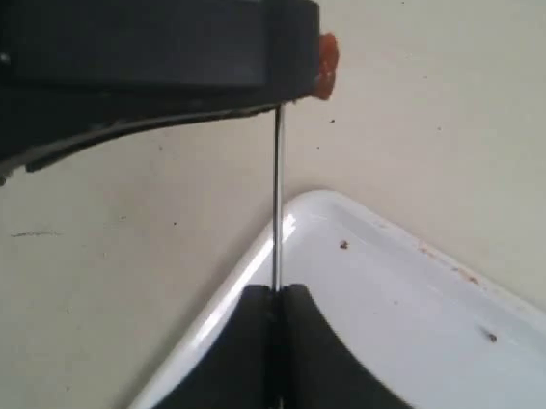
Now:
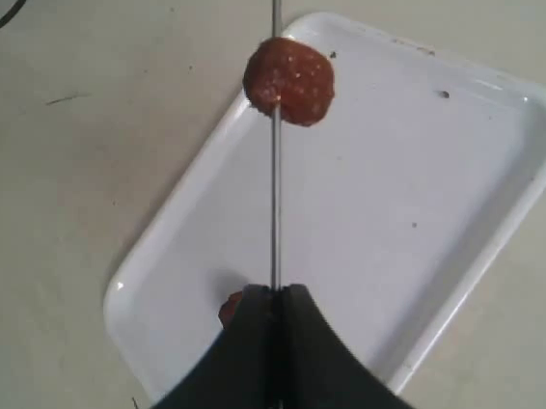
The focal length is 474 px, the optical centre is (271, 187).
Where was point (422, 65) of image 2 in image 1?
[459, 290]
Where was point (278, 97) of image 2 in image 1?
moved
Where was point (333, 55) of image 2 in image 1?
[344, 245]
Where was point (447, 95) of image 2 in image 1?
[493, 339]
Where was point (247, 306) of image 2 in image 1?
on the gripper
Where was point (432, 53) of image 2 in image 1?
[474, 280]
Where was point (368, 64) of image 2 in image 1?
[390, 269]
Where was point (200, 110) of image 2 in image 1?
[183, 284]
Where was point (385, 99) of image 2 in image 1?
[412, 326]
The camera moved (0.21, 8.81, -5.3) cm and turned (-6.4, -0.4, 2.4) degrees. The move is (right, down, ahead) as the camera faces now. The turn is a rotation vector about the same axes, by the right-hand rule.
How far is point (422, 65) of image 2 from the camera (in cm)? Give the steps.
Same point in image 1: (459, 290)
Lens distortion: small
Without the rotation = (459, 290) rotated by (6.4, 0.4, -2.4) degrees = (463, 228)
Parallax in y = 228 - 65 = 163 px
Pixels from centre = 228 - 187 = 41 px
Depth = (focal length * move down - pixels from centre * move ahead) / parallax = (474 * 8.81 - 41 * (-5.3)) / 163 = (4175.94 - (-217.3)) / 163 = 4393.24 / 163 = 27.0 cm
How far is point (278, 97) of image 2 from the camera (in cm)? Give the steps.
Same point in image 1: it moved, so can't triangulate
Estimated depth ~ 11.2 cm
